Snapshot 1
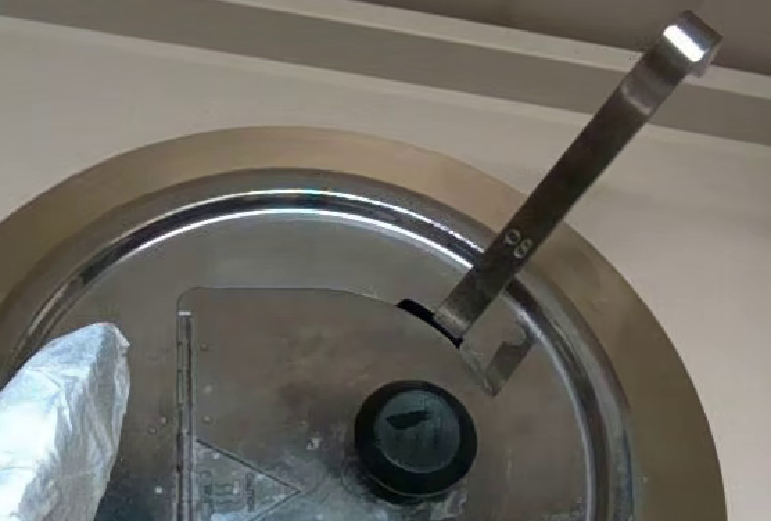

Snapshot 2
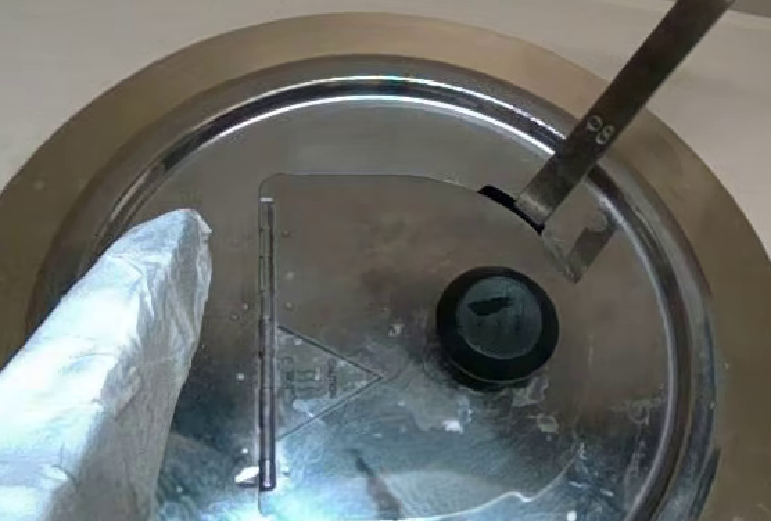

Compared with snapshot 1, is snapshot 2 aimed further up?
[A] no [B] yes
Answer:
[A]
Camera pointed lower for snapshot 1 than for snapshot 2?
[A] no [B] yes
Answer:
[A]
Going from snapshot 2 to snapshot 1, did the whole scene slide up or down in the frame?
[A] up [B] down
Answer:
[B]
